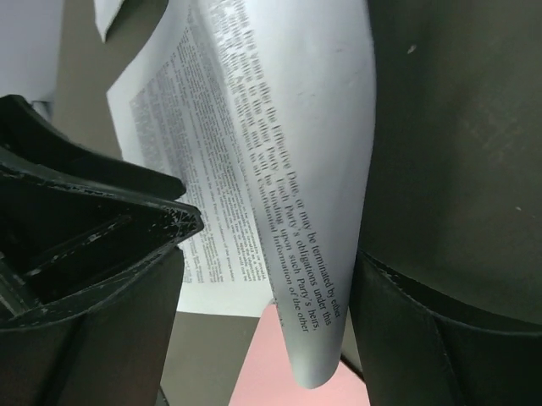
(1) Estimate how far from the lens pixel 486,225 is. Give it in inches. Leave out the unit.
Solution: 4.5
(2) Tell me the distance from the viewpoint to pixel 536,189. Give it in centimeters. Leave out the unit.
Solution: 10.3
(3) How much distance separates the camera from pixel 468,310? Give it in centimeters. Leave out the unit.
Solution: 7.8
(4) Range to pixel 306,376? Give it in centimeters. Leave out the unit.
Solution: 13.2
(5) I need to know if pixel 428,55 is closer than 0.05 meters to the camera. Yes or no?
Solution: No
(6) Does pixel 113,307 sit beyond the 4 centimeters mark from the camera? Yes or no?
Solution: Yes
